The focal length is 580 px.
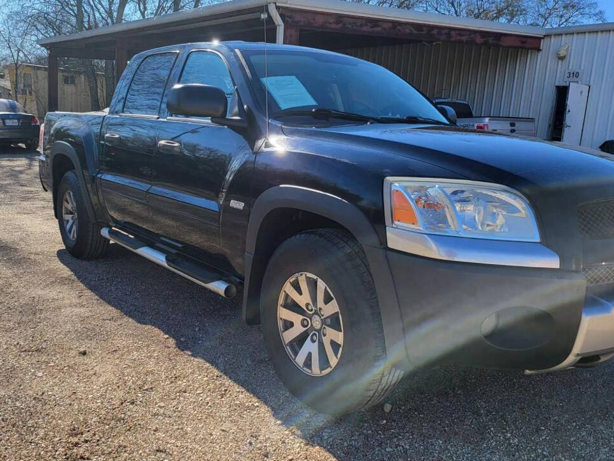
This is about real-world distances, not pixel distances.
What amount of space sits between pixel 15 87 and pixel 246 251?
4549cm

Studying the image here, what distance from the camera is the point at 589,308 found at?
212 centimetres

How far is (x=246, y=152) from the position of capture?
3.09 metres

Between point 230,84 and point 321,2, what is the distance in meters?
7.50

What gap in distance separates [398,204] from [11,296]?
126 inches

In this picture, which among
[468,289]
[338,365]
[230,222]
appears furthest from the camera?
[230,222]

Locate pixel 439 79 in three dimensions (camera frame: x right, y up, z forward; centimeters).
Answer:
(394, 449, 1728)

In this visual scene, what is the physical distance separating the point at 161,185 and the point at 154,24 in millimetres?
11233

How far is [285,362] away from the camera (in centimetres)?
283

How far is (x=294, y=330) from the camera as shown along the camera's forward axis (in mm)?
2781

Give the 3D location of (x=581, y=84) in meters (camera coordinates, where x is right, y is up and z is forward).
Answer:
(6.47, 3.43, 13.69)

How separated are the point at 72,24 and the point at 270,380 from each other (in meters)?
34.9

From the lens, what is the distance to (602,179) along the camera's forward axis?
7.97ft

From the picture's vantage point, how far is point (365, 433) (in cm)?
253

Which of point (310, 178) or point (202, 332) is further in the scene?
point (202, 332)

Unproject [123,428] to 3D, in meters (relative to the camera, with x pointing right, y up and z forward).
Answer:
(-0.80, -0.87, 2.52)

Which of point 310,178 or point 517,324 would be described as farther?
point 310,178

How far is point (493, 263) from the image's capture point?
6.84ft

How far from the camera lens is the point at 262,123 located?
10.2 feet

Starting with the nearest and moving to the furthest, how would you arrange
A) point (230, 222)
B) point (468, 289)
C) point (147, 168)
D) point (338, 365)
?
1. point (468, 289)
2. point (338, 365)
3. point (230, 222)
4. point (147, 168)

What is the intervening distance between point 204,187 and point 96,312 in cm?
131

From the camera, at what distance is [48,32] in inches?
1288

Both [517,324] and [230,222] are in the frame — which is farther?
[230,222]
